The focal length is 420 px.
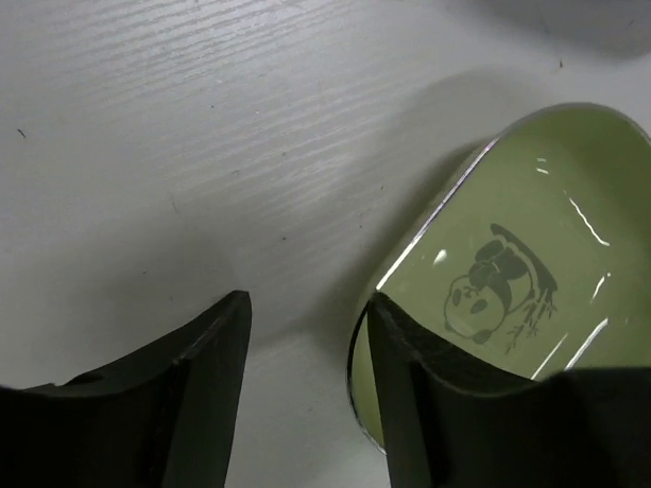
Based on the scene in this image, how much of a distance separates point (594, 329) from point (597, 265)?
0.030 meters

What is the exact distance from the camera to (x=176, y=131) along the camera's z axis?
130mm

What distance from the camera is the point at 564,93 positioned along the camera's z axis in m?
0.165

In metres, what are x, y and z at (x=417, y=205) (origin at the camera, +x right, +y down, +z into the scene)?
(0.035, -0.015, 0.159)

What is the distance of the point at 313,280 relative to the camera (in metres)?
0.154

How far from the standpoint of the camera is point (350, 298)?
16.0 cm

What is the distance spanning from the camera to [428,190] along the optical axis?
0.520 ft

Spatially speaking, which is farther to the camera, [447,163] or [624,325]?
[624,325]

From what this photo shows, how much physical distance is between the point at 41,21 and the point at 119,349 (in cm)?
10.1

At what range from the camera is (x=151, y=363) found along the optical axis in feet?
0.271

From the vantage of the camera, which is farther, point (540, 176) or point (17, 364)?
point (540, 176)

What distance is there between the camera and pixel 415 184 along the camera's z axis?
0.156 meters

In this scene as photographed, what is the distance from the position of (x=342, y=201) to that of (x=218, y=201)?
4.3 cm

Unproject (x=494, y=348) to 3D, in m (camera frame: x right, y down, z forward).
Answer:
(0.071, 0.044, 0.173)

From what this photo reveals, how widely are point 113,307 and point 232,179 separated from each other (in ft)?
0.190

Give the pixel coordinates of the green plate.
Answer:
(511, 268)

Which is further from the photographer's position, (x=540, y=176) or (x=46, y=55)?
(x=540, y=176)

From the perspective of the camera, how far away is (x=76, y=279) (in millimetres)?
131
